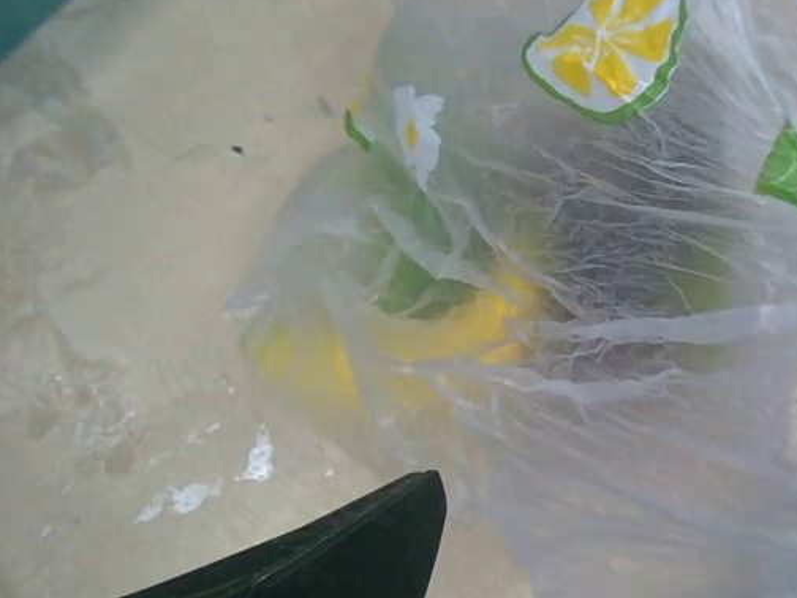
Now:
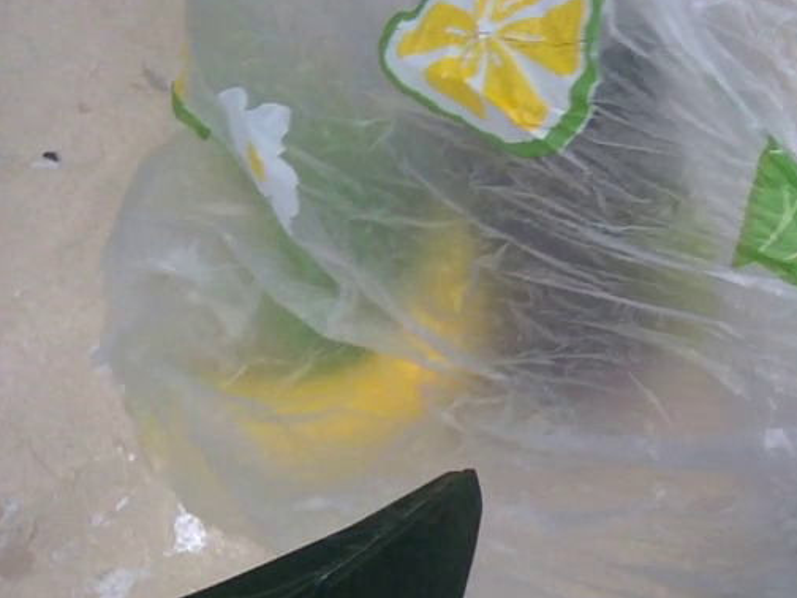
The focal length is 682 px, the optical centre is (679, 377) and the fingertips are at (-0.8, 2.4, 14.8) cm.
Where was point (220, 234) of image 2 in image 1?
[372, 206]
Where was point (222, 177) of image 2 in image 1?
[378, 173]
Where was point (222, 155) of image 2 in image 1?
[379, 157]
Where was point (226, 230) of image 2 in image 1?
[377, 202]
